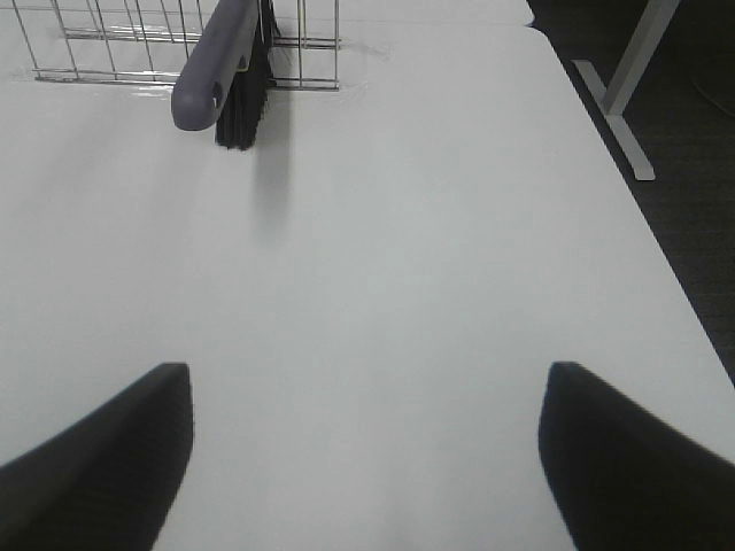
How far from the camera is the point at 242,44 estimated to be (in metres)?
0.44

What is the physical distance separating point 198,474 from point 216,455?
0.01 m

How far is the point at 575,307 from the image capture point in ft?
1.42

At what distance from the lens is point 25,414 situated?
347 millimetres

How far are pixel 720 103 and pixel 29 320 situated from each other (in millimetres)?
2175

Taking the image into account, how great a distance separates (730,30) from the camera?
2.31 m

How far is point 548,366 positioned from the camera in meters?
0.40

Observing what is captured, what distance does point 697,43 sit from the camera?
7.272 ft

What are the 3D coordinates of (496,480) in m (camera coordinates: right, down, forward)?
(0.077, 0.134, 0.344)

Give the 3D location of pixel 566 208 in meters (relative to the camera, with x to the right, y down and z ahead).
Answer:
(0.174, -0.041, 0.505)

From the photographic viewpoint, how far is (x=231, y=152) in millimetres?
516

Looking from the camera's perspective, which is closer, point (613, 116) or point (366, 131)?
point (366, 131)

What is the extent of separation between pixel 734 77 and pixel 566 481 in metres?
2.44

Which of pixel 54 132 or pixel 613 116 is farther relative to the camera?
pixel 613 116

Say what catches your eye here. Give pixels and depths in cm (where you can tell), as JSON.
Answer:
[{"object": "table leg", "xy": [632, 80], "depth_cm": 173.6}, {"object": "wire rack", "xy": [139, 47]}, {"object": "brush", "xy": [224, 69], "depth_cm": 38.0}]

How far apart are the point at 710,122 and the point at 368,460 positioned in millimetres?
1965

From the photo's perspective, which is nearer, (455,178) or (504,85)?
(455,178)

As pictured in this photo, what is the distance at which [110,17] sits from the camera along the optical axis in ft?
2.10
